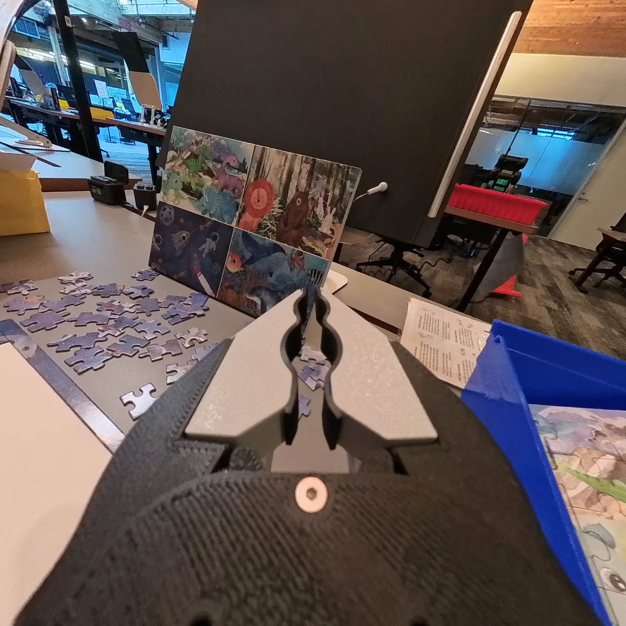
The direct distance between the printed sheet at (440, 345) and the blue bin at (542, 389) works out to 5 inches.
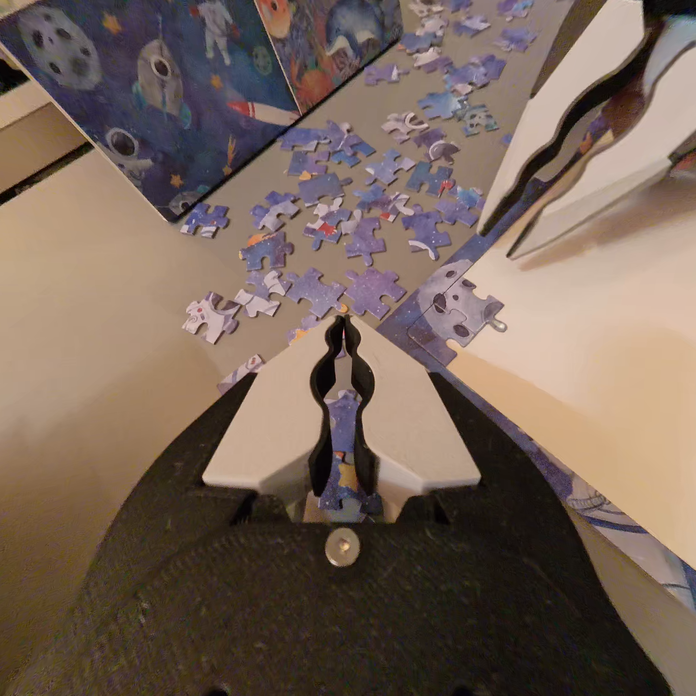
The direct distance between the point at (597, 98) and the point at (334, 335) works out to 7 inches.
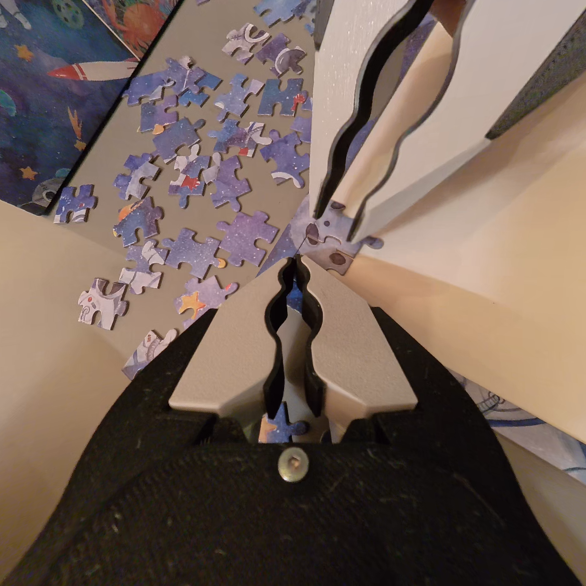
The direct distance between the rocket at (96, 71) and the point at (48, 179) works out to 4 inches.
